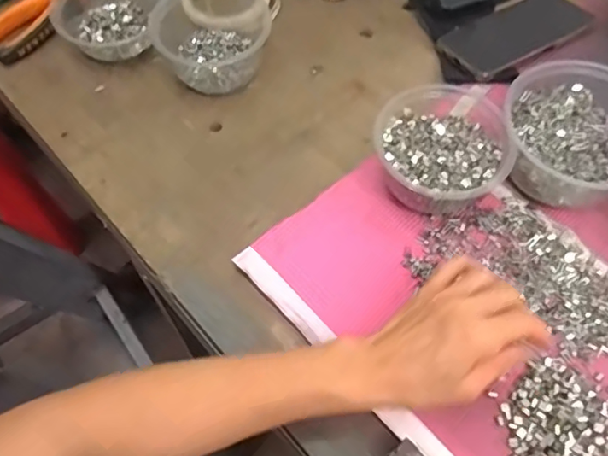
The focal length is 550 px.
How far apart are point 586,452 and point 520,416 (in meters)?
0.050

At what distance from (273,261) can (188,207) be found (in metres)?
0.103

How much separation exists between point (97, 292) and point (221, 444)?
745 millimetres

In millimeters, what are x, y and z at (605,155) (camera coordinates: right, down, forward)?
(276, -65, 506)

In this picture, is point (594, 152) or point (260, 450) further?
point (260, 450)

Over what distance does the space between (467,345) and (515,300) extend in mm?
57

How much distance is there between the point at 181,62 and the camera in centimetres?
56.5

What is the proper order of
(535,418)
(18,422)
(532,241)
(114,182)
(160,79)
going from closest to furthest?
(18,422) < (535,418) < (532,241) < (114,182) < (160,79)

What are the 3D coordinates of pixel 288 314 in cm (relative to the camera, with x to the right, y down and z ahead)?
(-1.3, 7.3, 45.0)

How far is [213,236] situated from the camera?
0.493 meters

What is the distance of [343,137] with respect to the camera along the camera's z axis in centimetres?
54.9

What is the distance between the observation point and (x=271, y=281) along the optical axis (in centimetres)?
46.0

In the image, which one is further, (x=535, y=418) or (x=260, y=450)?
(x=260, y=450)

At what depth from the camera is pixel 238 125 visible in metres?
0.558

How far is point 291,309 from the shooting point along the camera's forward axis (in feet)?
1.470

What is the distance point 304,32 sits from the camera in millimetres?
619

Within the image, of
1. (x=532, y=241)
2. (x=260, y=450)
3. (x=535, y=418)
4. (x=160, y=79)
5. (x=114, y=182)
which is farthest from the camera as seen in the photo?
(x=260, y=450)

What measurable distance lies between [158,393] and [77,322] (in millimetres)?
897

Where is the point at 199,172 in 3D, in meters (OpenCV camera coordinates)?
(-0.100, -0.051, 0.528)

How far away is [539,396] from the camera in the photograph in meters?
0.406

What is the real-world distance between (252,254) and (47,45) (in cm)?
34.5

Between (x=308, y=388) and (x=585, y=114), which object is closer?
(x=308, y=388)

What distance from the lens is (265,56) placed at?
596 millimetres
